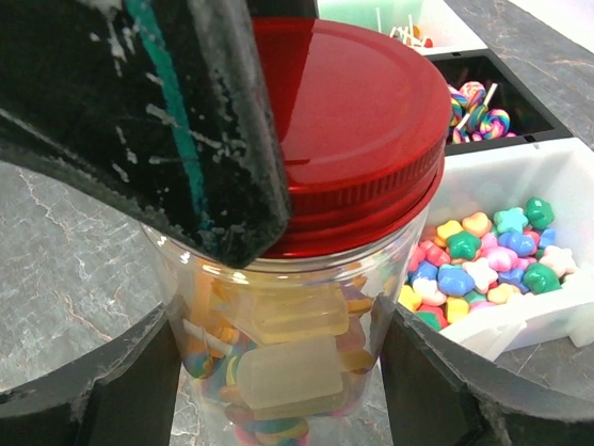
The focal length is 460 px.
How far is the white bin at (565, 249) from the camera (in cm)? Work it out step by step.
Real size ≈ 13.8 cm
Edges: (549, 141), (581, 346)
Size in the image = √((581 − 549)² + (346 − 141)²) = 207 px
Depth = focal length × real size ÷ size in the image = 460 × 13.8 ÷ 207 = 30.7 cm
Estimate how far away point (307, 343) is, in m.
0.096
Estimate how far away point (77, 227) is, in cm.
35.8
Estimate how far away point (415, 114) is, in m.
0.076
